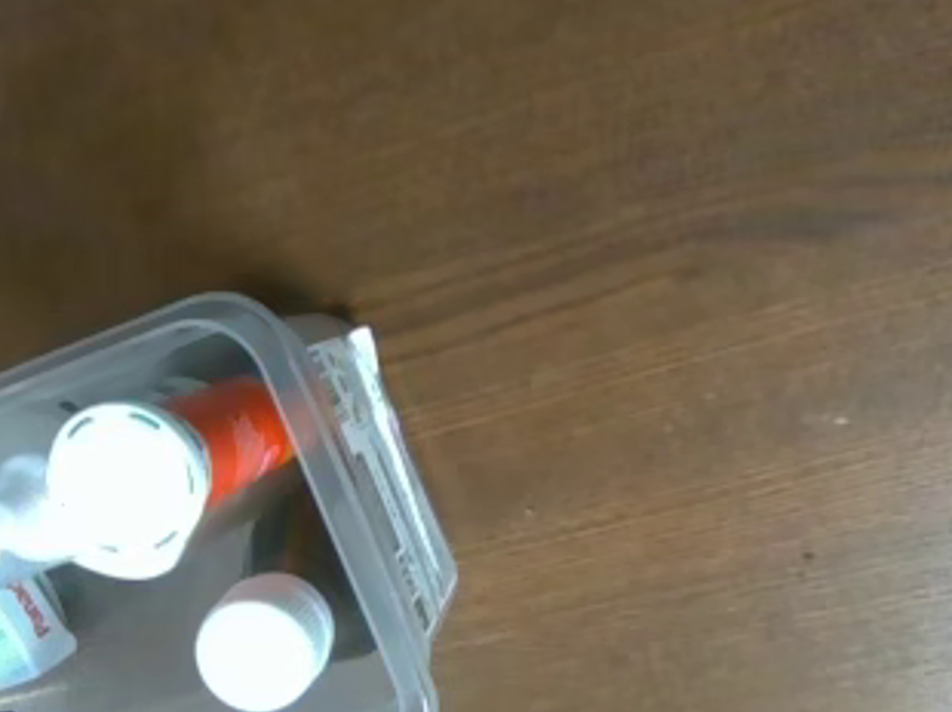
### At what distance from the camera does the white cap at (268,624) appear (mm)?
239 mm.

### Any idea how wide the white cap at (268,624) is (mm)?
34 mm.

